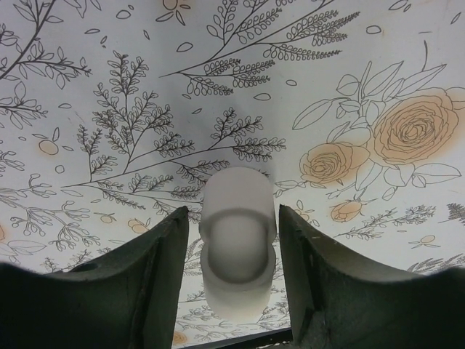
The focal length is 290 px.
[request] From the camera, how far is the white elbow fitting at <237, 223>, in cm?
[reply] 12.1 cm.
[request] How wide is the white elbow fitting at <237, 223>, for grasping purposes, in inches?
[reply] 1.2 in.
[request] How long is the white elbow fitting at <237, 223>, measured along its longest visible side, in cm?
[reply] 7.1 cm.
